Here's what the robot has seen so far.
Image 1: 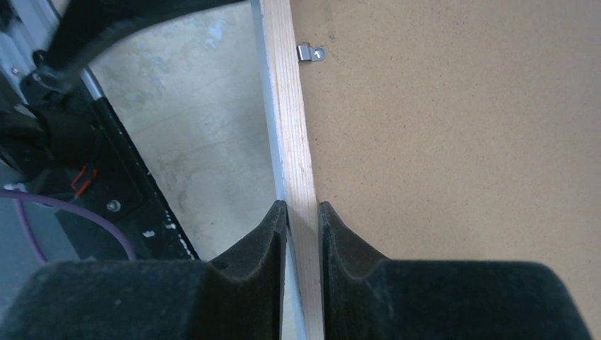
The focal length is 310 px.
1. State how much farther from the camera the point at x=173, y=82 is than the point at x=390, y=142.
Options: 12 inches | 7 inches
7 inches
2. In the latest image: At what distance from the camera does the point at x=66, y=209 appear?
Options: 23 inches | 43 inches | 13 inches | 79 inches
13 inches
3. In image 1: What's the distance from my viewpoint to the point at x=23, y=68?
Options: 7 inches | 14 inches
14 inches
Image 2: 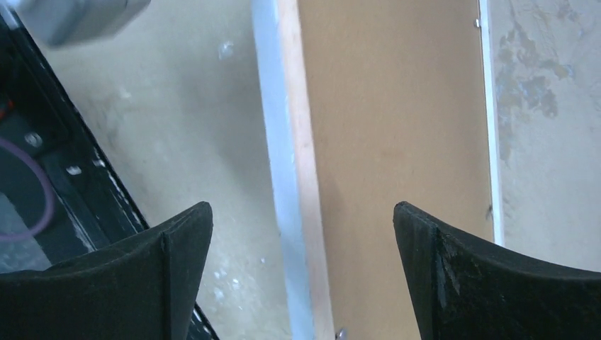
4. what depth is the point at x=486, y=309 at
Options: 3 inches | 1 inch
3 inches
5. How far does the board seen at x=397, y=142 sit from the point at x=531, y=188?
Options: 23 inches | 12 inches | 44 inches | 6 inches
12 inches
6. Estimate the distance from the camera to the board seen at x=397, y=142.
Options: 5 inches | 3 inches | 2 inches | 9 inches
9 inches
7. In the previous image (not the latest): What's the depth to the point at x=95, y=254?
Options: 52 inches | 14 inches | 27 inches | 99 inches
14 inches
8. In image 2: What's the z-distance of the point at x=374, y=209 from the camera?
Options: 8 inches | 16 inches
8 inches
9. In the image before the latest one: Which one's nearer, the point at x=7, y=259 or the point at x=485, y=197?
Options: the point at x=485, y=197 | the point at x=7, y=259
the point at x=485, y=197
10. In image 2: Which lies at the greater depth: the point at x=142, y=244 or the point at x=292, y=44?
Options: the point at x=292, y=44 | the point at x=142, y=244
the point at x=292, y=44
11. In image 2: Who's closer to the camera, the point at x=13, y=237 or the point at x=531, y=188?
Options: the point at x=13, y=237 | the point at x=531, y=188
the point at x=13, y=237
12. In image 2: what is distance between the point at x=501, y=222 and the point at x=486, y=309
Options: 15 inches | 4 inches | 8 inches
15 inches
